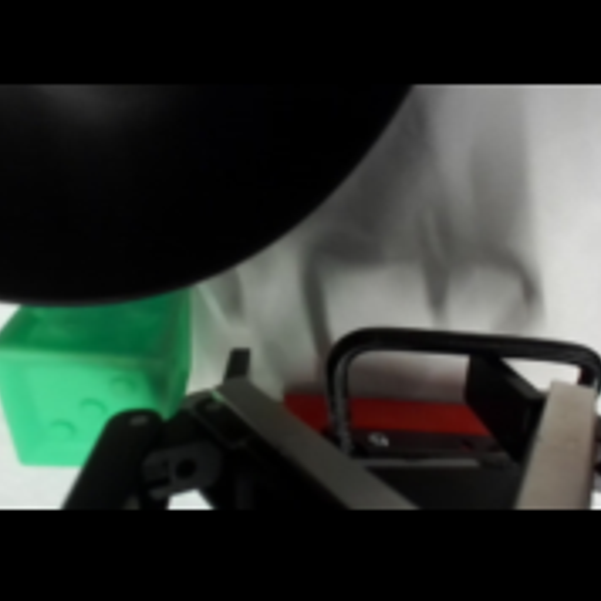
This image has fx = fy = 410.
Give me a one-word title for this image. Gripper
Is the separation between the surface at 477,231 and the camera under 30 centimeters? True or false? true
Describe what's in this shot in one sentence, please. A blurry close-up over a white surface shows a large black rounded shape at the upper left, a green block-like object with raised dots at the lower left, a red object at the lower middle, and black and metallic gripper parts in front.
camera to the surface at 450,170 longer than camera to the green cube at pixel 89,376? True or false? true
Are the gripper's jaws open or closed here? The jaws look open, with a gap between them.
